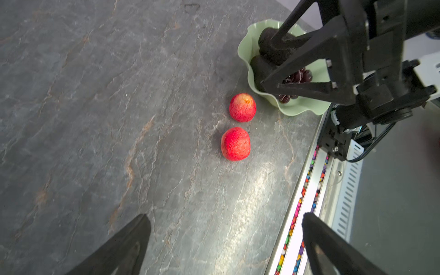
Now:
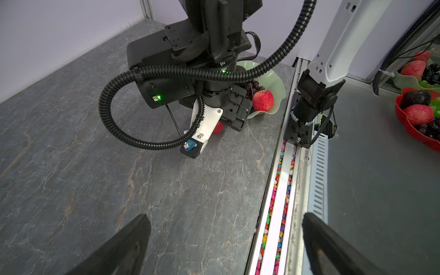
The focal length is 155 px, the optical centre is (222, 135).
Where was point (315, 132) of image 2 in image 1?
[352, 141]
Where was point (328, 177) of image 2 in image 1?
[356, 200]
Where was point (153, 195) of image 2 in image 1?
[157, 193]
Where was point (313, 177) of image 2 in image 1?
[341, 196]
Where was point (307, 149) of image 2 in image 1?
[341, 162]
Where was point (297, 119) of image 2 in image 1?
[338, 123]
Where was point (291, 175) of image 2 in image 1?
[318, 190]
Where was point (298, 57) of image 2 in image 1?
hidden
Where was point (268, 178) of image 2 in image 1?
[294, 191]
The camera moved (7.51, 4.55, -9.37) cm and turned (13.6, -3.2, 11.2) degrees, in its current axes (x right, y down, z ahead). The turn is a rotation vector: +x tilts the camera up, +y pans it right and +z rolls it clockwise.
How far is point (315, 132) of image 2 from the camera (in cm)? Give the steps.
Match in image 1: (352, 141)
Lens distortion: small
With the camera's turn undone = (352, 141) rotated by (-13.6, 3.2, -11.2) degrees = (372, 151)
Disparity in x = 372 − 315 = 57 px
Pixels from centre = 372 − 222 = 150 px
Depth = (focal length × move right − pixels from centre × move ahead) ÷ disparity = (155 × 7.51 − 150 × (-9.37)) ÷ 57 = (1164.05 − (-1405.5)) ÷ 57 = 2569.55 ÷ 57 = 45.1 cm
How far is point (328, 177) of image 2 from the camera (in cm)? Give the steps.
Match in image 1: (356, 200)
Lens distortion: small
With the camera's turn undone = (356, 200) rotated by (-13.6, 3.2, -11.2) degrees = (406, 219)
Disparity in x = 406 − 328 = 78 px
Pixels from centre = 406 − 222 = 184 px
Depth = (focal length × move right − pixels from centre × move ahead) ÷ disparity = (155 × 7.51 − 184 × (-9.37)) ÷ 78 = (1164.05 − (-1724.08)) ÷ 78 = 2888.13 ÷ 78 = 37.0 cm
